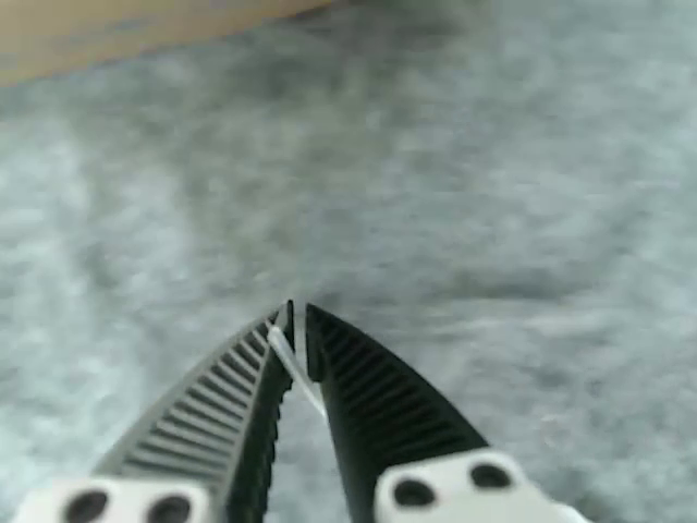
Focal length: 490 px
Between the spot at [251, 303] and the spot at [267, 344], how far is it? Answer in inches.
About 0.8 in apart.
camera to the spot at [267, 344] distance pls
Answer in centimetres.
Looks like 11.3 cm.
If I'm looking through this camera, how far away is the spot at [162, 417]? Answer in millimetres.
Roughly 90 mm from the viewpoint.
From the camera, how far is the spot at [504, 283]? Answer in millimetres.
125 mm.
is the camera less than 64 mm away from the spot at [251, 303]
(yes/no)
no
